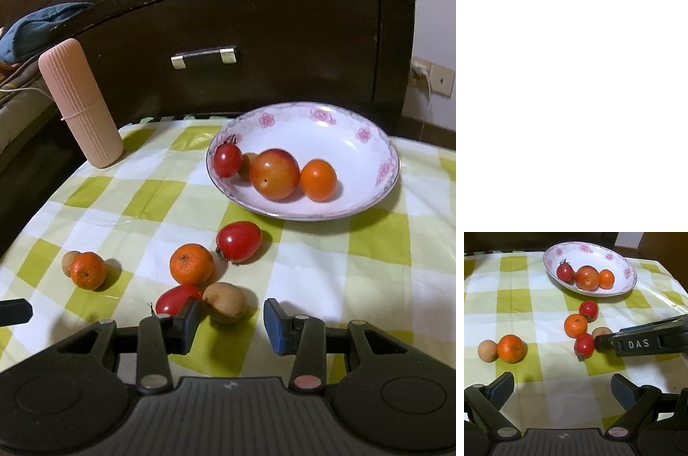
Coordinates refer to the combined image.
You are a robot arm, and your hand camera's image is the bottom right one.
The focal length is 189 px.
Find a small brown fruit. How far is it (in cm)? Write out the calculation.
Position in the image: (486, 351)
Endpoints: (487, 339), (487, 362)
Span in the image = 362 − 339 = 23 px
True span ≈ 2.7 cm
Distance from the camera = focal length × true span ÷ span in the image = 189 × 2.7 ÷ 23 = 22.2 cm
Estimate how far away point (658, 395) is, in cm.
8.5
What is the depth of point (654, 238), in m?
0.840
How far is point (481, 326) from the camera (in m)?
0.253
